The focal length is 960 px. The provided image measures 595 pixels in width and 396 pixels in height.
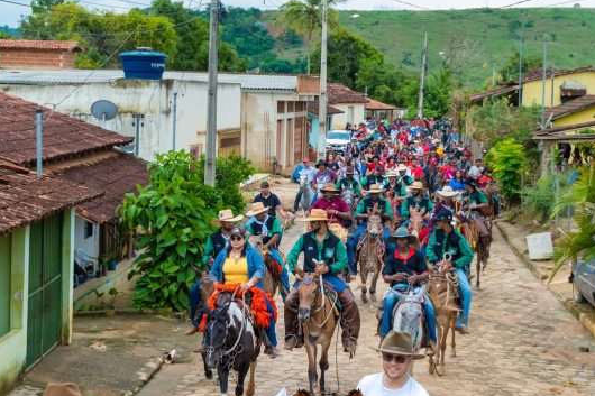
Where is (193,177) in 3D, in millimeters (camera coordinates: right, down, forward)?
(-2024, -394, 18775)

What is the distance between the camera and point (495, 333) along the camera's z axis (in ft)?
55.3

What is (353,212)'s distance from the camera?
73.1ft

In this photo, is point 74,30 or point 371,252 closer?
point 371,252

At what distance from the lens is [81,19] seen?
230 feet

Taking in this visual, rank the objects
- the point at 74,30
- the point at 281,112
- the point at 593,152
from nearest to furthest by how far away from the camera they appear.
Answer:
the point at 593,152 → the point at 281,112 → the point at 74,30

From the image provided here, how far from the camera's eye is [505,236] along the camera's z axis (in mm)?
30319

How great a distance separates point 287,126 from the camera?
49516 mm

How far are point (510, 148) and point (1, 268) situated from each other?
24.2 meters

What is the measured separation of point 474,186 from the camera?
68.6 ft

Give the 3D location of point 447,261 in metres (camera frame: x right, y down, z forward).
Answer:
(2.13, 0.91, 13.73)

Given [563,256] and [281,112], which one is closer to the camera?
[563,256]

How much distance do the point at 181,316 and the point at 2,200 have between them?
250 inches

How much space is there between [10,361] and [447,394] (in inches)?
222

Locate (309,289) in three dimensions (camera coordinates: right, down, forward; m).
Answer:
(0.14, 1.11, 11.67)

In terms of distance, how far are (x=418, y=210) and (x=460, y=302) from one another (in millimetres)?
6528

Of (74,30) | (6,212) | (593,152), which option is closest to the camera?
(6,212)

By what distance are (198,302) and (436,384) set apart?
345 cm

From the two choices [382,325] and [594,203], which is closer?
[382,325]

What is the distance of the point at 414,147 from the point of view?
51.5 metres

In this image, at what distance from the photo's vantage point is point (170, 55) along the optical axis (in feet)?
229

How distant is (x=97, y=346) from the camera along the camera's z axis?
15.2m

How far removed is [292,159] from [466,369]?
39.0 meters
